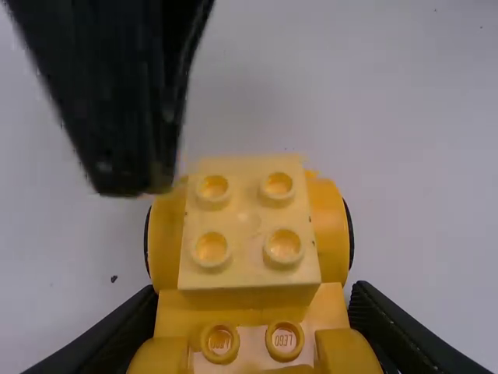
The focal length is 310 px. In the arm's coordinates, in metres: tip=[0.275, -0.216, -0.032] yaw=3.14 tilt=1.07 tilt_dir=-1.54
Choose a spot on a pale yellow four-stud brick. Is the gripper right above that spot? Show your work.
Pale yellow four-stud brick: at (249, 228)
Spot straight below the gripper: (257, 300)
Gap right in the image ~ 0.000 m
Gap up in the image ~ 0.008 m
Image right, in the arm's axes = (cos(yaw), sin(yaw)) = (cos(3.14), sin(3.14)) = (-1.000, 0.002)
Image up, in the arm's axes = (-sin(yaw), cos(yaw)) = (-0.002, -1.000)
Move = gap right * image right + gap up * image up = 0.000 * (-1.000, 0.002) + 0.008 * (-0.002, -1.000) = (0.000, -0.008) m
Target = tip + move = (0.275, -0.216) + (0.000, -0.008) = (0.275, -0.224) m
Distance to move = sqrt(0.000**2 + (-0.008)**2) = 0.008 m
Lined up (within 0.02 m)? 0.008 < 0.02, so yes
